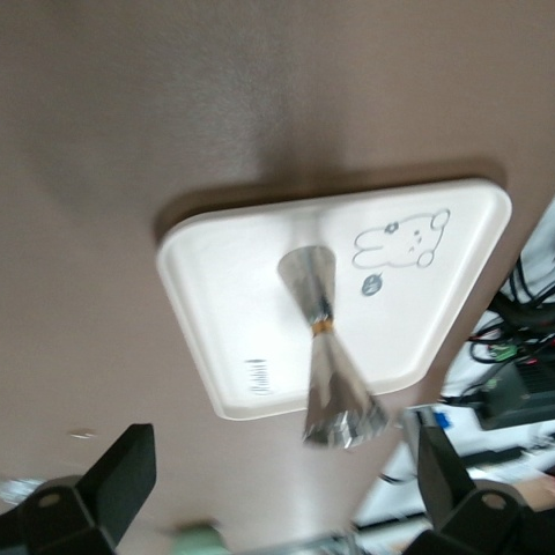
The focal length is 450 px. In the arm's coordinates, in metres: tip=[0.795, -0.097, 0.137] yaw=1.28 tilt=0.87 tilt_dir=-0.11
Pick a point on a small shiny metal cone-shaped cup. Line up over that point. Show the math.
Small shiny metal cone-shaped cup: pixel (346, 416)
Spot straight below the gripper: (237, 195)
Error right in the image ≈ 0.031 m
Error up in the image ≈ -0.048 m
Image right, in the arm's axes = (cos(yaw), sin(yaw)) = (cos(1.28), sin(1.28)) = (0.287, 0.958)
Image up, in the arm's axes = (-sin(yaw), cos(yaw)) = (-0.958, 0.287)
Move = error right × image right + error up × image up = 0.031 × (0.287, 0.958) + (-0.048) × (-0.958, 0.287) = (0.055, 0.016) m
Target = tip + move = (0.795, -0.097) + (0.055, 0.016) = (0.850, -0.081) m
Length of the move = √(0.055² + 0.016²) = 0.057 m
Lined up before moving (within 0.02 m)? 0.057 ≥ 0.02, so no
